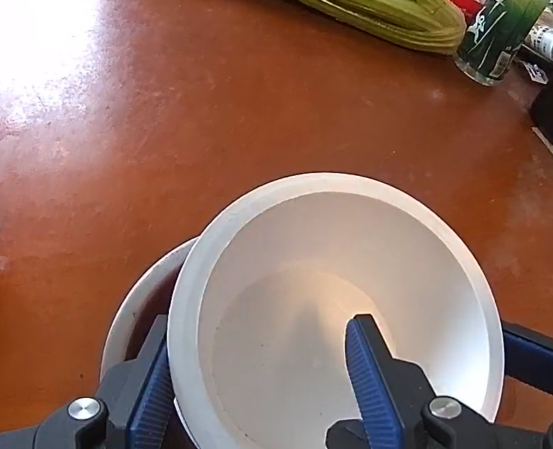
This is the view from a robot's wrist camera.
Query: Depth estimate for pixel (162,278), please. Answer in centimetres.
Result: 15.7 centimetres.
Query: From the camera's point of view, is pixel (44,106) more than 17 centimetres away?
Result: Yes.
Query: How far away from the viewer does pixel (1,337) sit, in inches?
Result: 6.5 inches.
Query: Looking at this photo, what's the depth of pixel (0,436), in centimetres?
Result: 6.9 centimetres.
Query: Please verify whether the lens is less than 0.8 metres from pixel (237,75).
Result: Yes.
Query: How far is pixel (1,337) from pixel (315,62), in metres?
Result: 0.320 metres.
